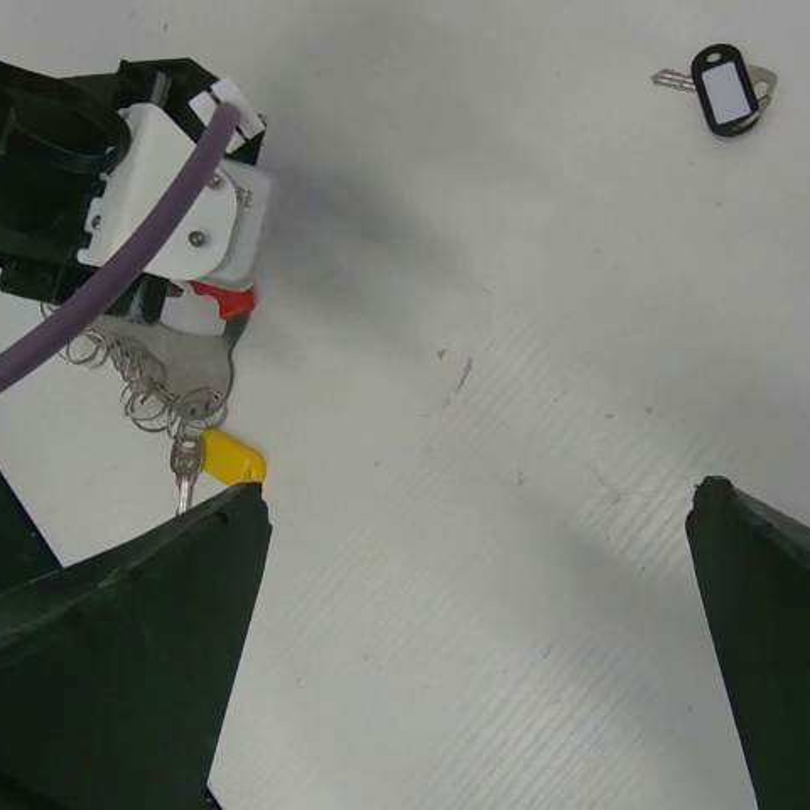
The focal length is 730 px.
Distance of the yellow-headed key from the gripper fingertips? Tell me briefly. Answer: 10.3 inches away.
